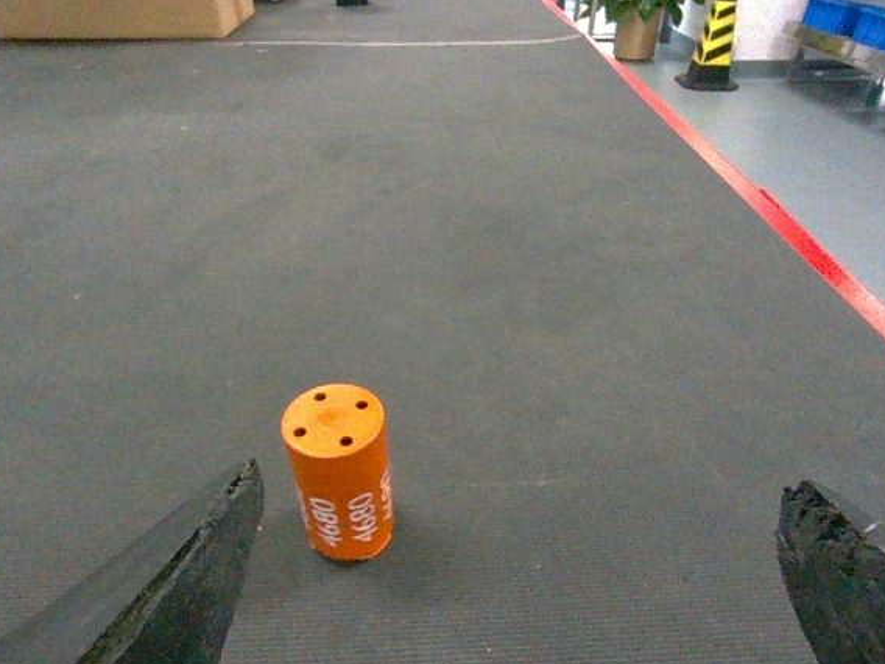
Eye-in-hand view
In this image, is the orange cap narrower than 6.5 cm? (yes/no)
Yes
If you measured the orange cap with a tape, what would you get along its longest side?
8.9 cm
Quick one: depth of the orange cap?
26.4 cm
